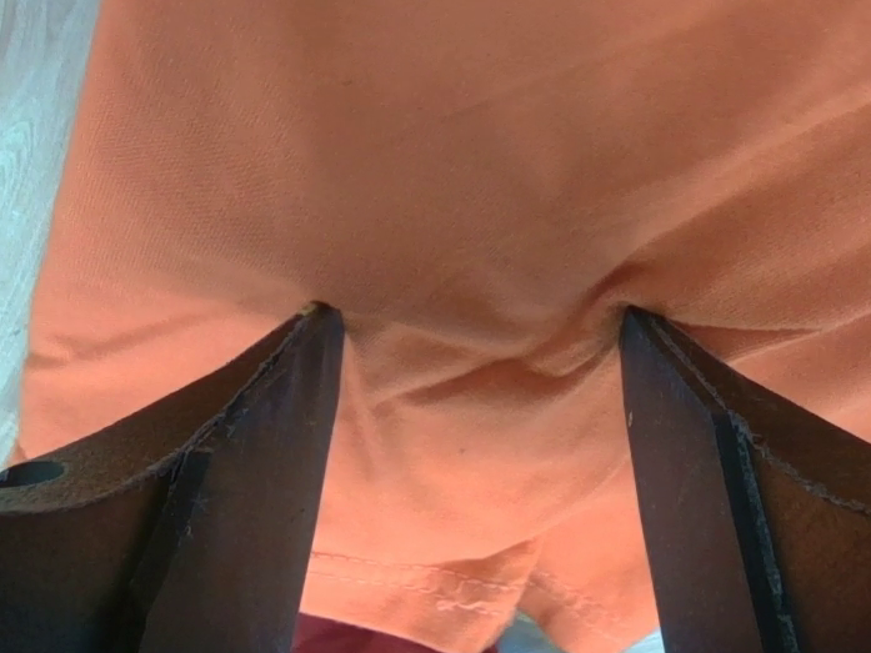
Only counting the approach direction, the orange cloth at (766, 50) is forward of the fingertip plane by 1 centimeter.
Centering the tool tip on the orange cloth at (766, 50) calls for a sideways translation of 4 centimeters to the right.
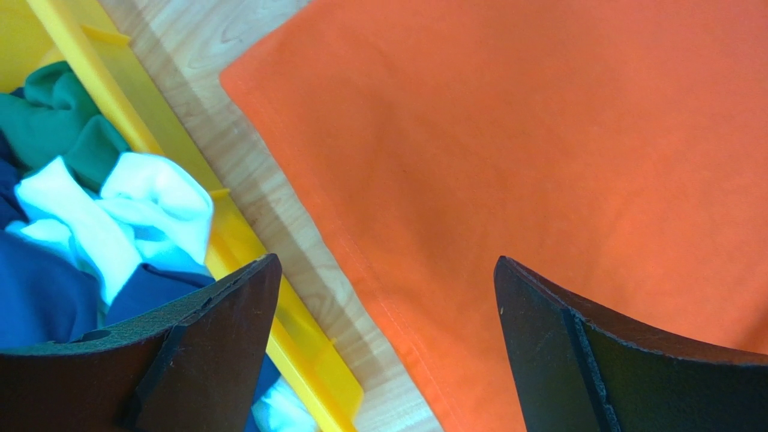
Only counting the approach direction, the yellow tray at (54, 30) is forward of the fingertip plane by 13 centimeters.
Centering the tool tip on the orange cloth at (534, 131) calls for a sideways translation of 8 centimeters to the right.
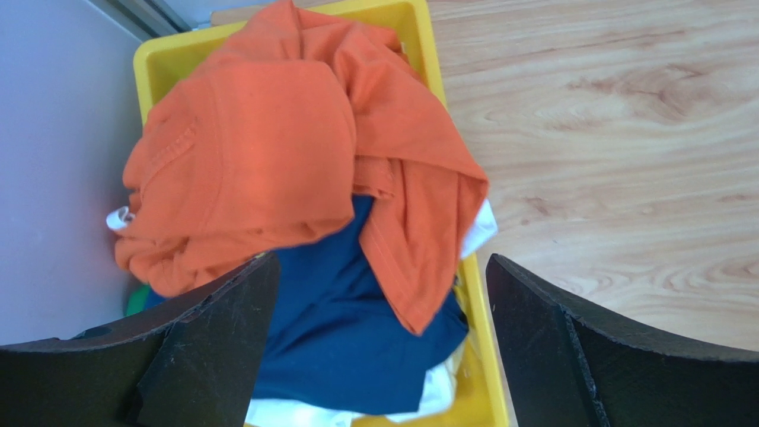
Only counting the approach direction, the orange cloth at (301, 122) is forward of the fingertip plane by 11 centimeters.
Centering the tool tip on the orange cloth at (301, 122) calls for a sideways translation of 5 centimeters to the left.
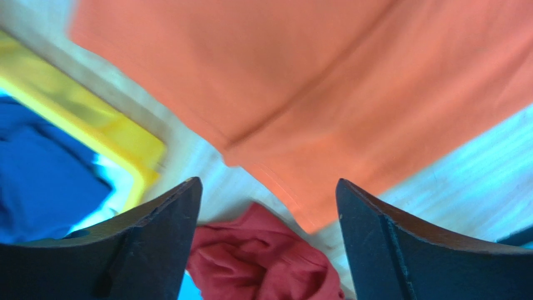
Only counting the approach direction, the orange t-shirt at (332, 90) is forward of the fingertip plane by 10 centimeters.
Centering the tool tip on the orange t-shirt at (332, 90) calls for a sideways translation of 5 centimeters to the right.
